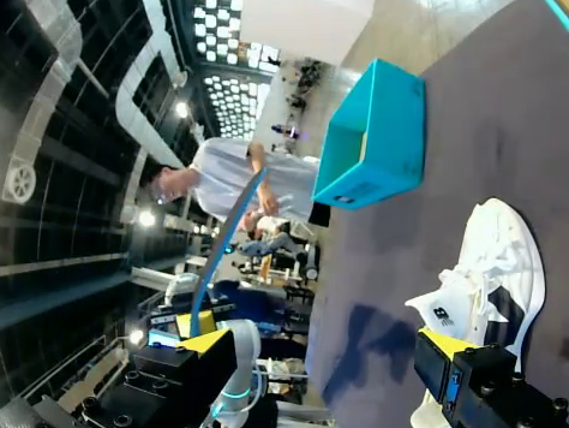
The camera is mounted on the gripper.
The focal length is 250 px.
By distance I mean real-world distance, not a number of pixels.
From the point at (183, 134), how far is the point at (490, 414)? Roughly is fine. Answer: I'd say 772 centimeters.
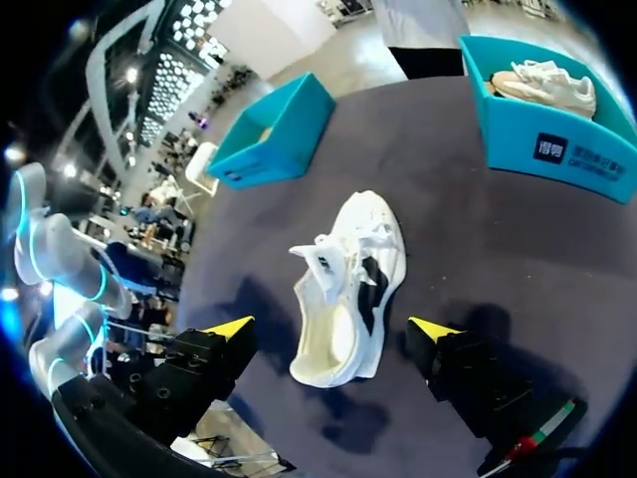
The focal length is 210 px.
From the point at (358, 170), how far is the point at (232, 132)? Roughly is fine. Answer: I'd say 57 centimeters.
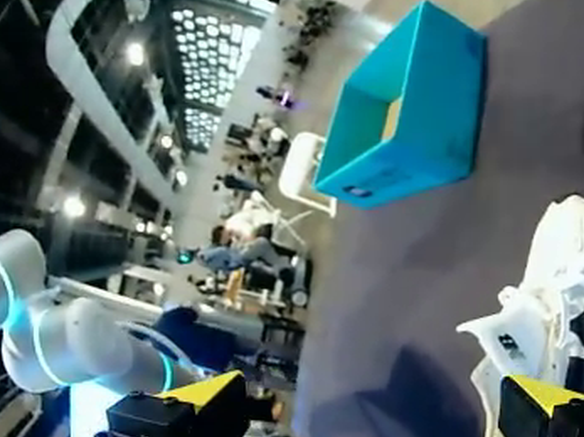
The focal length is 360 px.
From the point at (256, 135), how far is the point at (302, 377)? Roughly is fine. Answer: I'd say 577 centimeters.
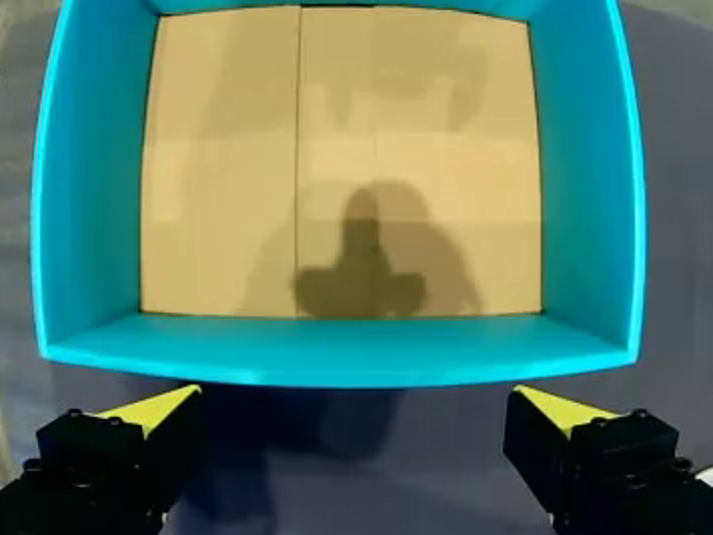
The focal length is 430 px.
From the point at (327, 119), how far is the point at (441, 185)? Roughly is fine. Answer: I'd say 11 centimeters.
